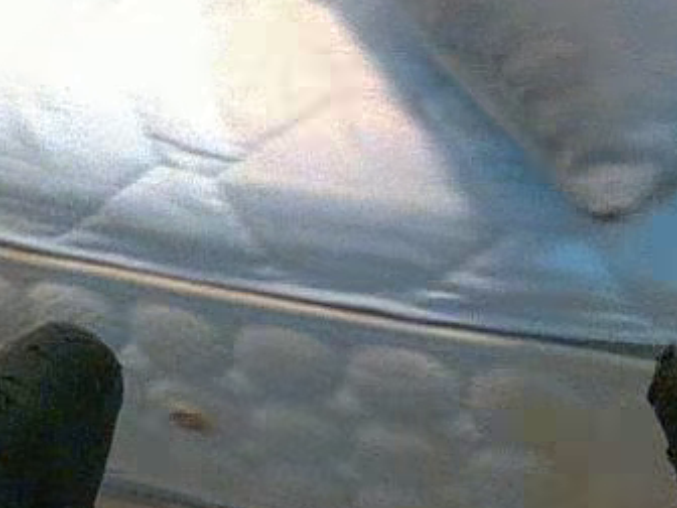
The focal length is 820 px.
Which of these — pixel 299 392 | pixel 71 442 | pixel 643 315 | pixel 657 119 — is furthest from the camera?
pixel 299 392

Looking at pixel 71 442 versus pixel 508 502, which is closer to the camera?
pixel 71 442

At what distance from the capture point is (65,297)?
451 millimetres

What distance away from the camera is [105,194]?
417mm

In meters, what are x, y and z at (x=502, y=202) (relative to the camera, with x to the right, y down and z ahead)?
(0.073, -0.022, 0.362)

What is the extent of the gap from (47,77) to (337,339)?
21.6 cm

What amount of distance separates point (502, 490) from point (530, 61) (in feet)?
0.87

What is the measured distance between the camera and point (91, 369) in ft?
0.30

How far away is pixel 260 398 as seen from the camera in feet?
1.49

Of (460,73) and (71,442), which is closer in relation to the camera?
(71,442)

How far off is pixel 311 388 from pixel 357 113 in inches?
5.79

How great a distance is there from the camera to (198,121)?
0.41 meters

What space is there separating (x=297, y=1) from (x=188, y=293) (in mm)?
183

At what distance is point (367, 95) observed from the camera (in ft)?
1.33

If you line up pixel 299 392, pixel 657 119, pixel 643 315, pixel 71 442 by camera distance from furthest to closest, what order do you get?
pixel 299 392 → pixel 643 315 → pixel 657 119 → pixel 71 442

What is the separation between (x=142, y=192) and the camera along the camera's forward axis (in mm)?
410

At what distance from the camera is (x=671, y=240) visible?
34.4 cm

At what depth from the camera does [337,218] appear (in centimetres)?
38.1

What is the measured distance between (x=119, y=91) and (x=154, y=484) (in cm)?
27.2

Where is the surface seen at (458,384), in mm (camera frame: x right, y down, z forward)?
(60, 65, 402)

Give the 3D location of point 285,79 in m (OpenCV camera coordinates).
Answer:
(-0.027, -0.089, 0.423)
